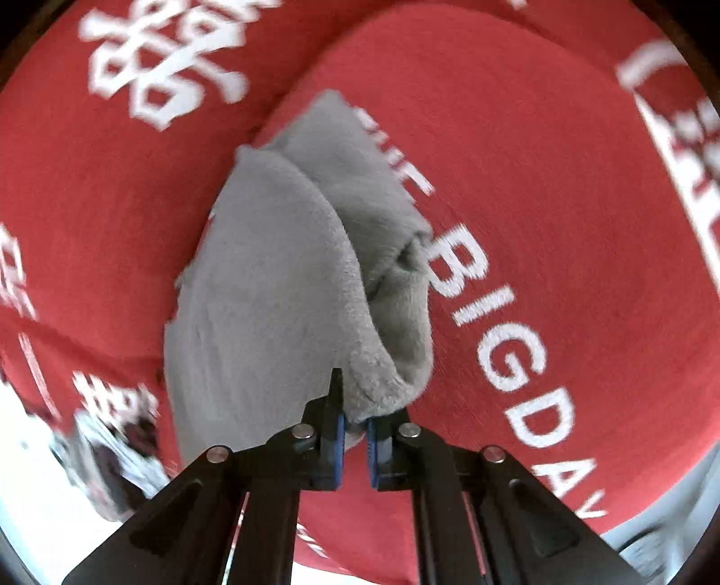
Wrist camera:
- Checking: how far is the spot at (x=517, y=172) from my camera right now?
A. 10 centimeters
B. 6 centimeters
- A
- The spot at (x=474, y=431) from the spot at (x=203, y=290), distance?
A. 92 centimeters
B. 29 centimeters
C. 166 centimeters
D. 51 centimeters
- B
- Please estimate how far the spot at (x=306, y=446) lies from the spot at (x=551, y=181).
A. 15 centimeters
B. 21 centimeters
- A
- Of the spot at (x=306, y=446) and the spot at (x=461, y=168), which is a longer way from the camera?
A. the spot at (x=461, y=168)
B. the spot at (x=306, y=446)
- A
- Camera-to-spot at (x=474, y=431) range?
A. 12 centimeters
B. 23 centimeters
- A
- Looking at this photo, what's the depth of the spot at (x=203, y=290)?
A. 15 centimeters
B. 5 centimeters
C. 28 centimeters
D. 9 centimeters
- C
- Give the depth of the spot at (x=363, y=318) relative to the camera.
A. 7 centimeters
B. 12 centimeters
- B
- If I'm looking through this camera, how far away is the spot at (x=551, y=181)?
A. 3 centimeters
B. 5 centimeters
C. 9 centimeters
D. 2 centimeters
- C
